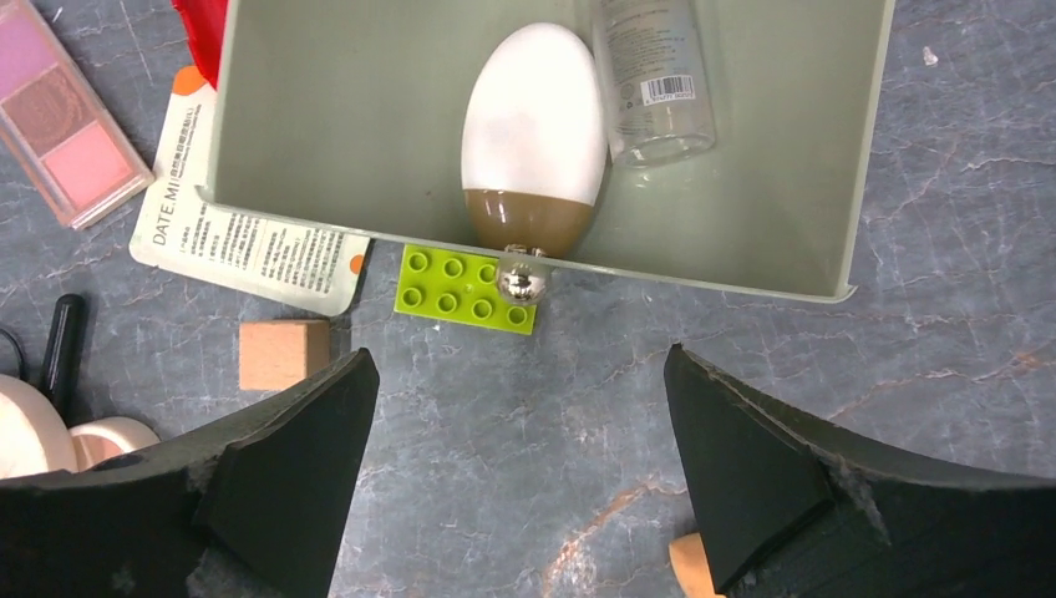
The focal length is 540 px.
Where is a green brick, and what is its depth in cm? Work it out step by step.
Position in the image: (467, 289)
Edges: (462, 323), (474, 256)
Size in pixels = √((474 − 462)² + (323 − 256)²) = 68 px
Real size ≈ 3.1 cm
Distance from the camera = focal length × real size ÷ size in pixels = 540 × 3.1 ÷ 68 = 24.6 cm
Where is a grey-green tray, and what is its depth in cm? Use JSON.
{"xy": [797, 187], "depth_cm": 19.4}
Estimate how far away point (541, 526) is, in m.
0.264
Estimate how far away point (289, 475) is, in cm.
9.5
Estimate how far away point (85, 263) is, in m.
0.262
